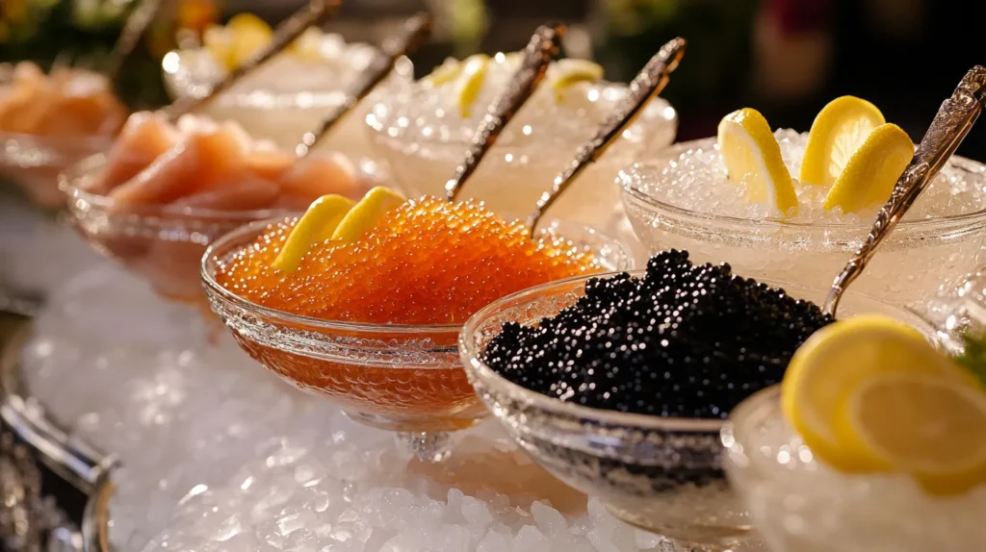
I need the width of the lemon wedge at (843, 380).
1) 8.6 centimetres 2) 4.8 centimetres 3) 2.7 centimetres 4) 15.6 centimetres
2)
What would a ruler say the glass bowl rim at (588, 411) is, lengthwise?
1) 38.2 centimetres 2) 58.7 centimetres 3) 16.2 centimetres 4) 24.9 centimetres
3)
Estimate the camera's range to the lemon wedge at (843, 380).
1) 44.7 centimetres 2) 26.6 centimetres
1)
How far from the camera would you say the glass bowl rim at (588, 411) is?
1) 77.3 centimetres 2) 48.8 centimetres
2)
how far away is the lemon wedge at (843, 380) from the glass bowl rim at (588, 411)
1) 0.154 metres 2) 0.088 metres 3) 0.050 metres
2)
